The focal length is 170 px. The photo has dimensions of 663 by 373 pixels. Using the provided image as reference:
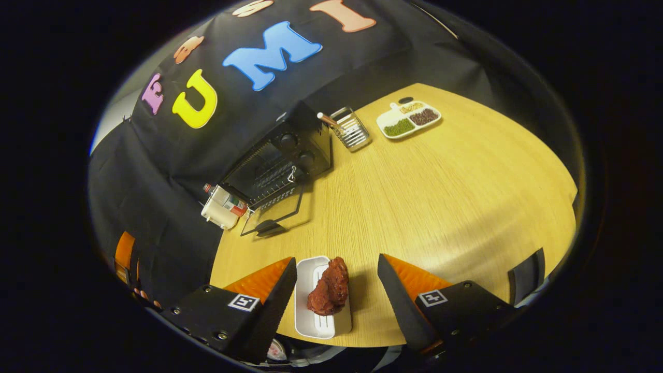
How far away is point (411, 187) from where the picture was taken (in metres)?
0.253

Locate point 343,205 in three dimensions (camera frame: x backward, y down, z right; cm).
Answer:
(-32.7, 3.4, 2.0)

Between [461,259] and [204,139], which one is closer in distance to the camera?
[461,259]

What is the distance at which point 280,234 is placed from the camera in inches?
15.47

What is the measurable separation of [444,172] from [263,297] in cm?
29.2

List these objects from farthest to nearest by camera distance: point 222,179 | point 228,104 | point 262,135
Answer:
point 228,104 > point 222,179 > point 262,135

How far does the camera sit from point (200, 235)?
900 mm

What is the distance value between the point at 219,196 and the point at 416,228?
57.3cm

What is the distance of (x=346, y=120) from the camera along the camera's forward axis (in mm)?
405

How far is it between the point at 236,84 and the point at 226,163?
482 millimetres

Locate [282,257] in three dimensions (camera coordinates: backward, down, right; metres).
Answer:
(-0.329, 0.170, -0.112)

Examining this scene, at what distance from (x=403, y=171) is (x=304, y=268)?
25.5 cm

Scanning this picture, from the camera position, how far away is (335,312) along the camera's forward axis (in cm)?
14.5

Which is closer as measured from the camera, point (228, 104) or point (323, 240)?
point (323, 240)

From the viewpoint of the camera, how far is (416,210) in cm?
22.3

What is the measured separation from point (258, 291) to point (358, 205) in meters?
0.245

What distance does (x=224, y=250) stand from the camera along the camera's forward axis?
0.581 m

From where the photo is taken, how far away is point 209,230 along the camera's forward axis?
92.2 centimetres

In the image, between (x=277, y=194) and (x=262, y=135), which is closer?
(x=262, y=135)

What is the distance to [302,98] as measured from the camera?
0.564 meters

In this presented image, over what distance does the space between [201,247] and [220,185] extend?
3.310 ft

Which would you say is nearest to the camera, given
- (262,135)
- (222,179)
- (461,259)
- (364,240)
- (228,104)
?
(461,259)

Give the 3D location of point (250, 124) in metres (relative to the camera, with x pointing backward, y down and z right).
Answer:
(-0.629, -0.338, -0.373)
